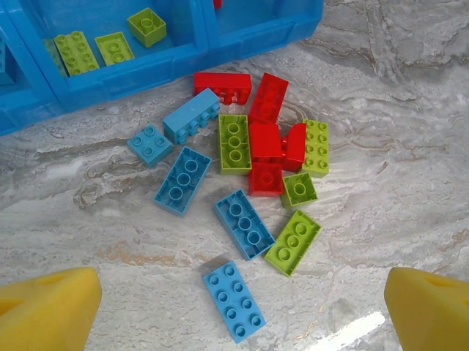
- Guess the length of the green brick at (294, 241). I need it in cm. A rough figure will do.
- 6 cm.
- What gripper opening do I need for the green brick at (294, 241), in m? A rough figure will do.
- 0.03 m.
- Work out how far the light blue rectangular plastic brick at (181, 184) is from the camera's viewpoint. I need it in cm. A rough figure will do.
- 28 cm.
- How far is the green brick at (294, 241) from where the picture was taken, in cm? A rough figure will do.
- 30 cm.
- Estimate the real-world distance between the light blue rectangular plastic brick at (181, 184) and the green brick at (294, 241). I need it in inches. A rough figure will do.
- 5 in.
